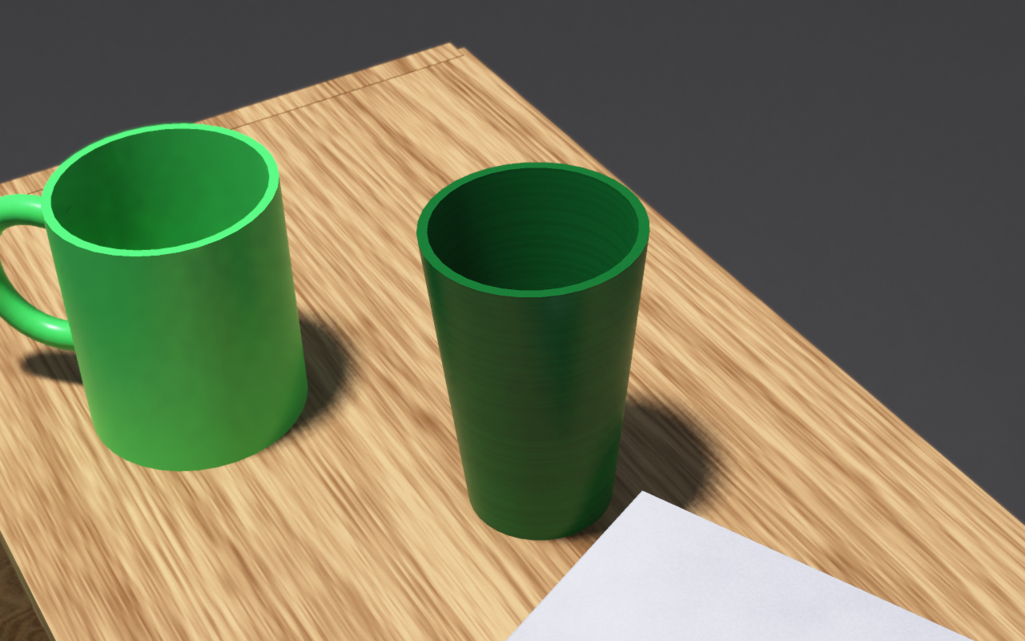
### What distance separates the cup @ (536,344) from the camera? Use cm. Return JSON.
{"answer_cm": 47.3}

### Which is more close to camera, the spot at (918,456) or the spot at (340,48)? Return JSON.
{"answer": "spot at (918,456)"}

### how far is it the cup @ (536,344) to the spot at (918,456)
Use cm. Return JSON.
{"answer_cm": 15.2}

### Looking at this photo, what's the depth of the mug @ (174,316)? Use cm. Return JSON.
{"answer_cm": 52.1}

### What's the distance to the spot at (696,614) from the camera position? Use cm. Return JSON.
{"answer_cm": 42.7}

### How far apart are the spot at (340,48) and the mug @ (174,316) in real space, point to point? Use cm. Return JSON.
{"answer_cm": 291.7}

### Estimate depth: the spot at (238,546). Use cm. Return JSON.
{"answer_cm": 53.3}

